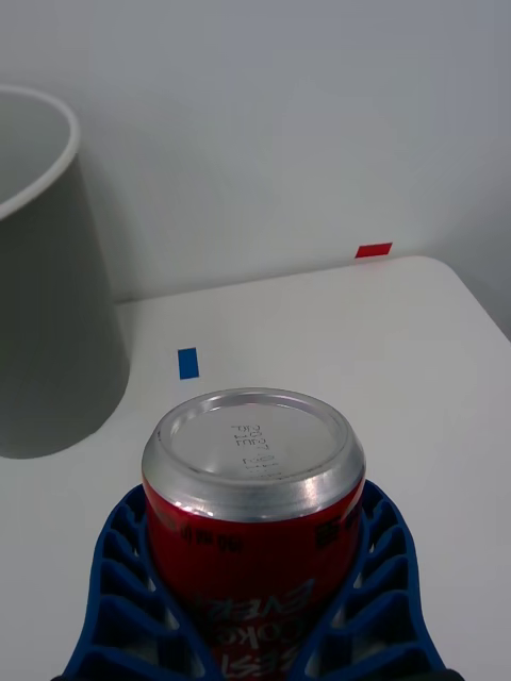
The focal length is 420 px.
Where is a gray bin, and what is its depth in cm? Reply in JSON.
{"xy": [63, 355], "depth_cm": 28.8}
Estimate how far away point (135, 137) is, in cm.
35.0
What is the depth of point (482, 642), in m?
0.27
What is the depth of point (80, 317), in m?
0.29
